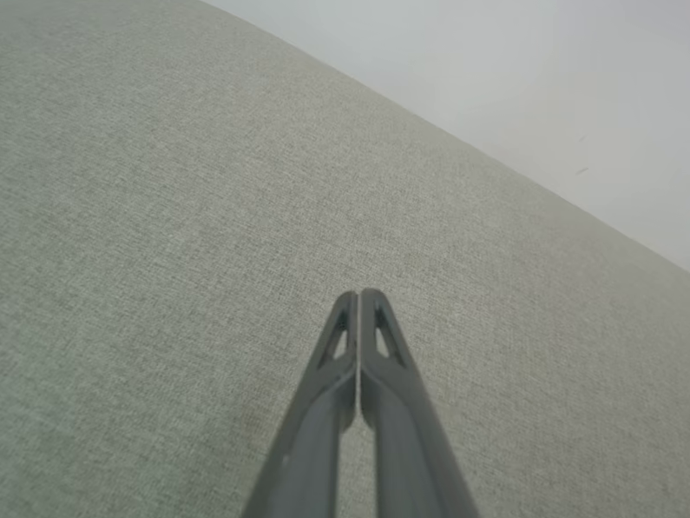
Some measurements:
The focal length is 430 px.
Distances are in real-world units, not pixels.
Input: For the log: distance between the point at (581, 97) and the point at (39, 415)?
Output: 646 mm.
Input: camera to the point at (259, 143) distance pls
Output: 263 mm.
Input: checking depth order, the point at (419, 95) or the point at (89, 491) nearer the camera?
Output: The point at (89, 491).
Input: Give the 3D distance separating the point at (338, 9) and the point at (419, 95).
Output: 150 mm.
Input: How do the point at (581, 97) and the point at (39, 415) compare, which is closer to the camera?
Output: The point at (39, 415).
